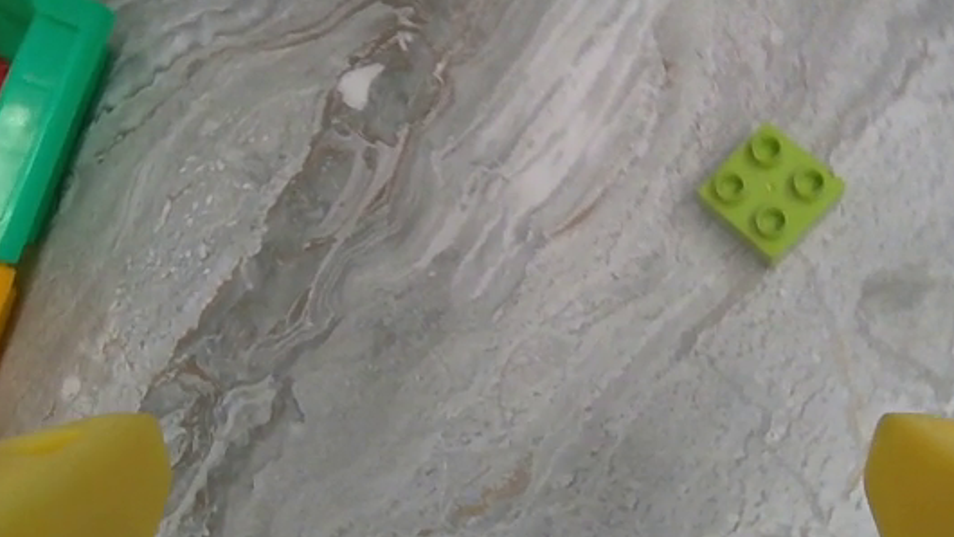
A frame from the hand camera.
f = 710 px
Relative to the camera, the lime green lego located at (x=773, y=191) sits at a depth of 21.6 centimeters.
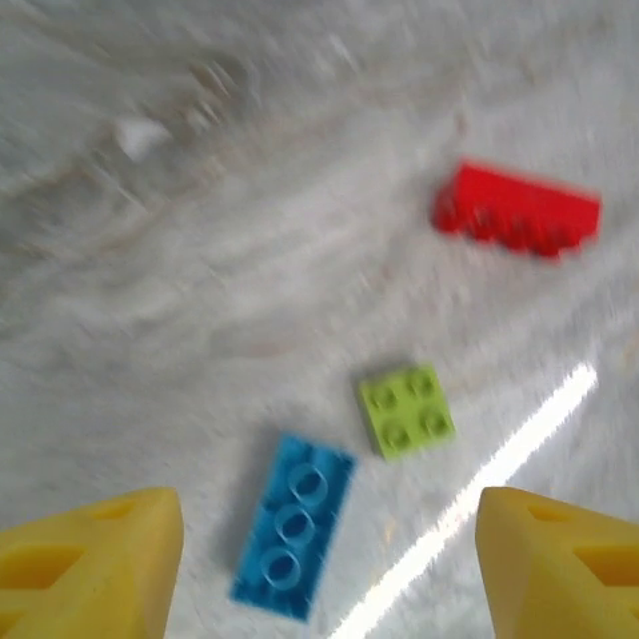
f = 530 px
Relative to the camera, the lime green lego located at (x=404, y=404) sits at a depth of 21.1 centimeters.
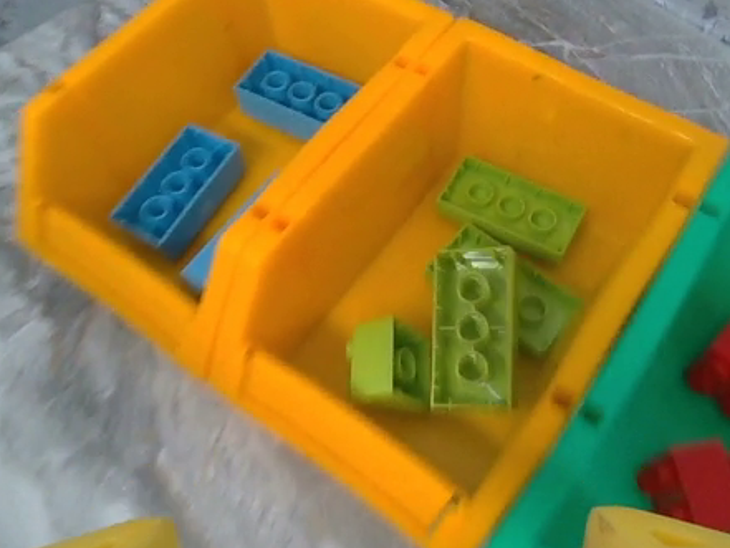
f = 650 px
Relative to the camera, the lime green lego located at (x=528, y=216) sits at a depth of 29.7 centimeters.
